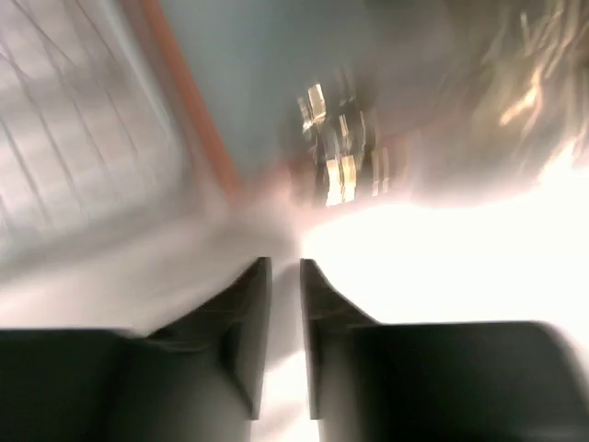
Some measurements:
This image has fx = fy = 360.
Q1. Say the depth of point <146, 279>. In inches, please. Round it. Say it as you would aloud.
A1. six inches

Q2. How far into the scene is point <6, 280>, counting from the camera, in inches? Round it. Say it as you would aloud.
A2. five inches

Q3. If you measured straight from point <458, 132> to point <146, 279> with a ruler, what would you get, in inches? Round it. Say it as you would aloud.
A3. six inches

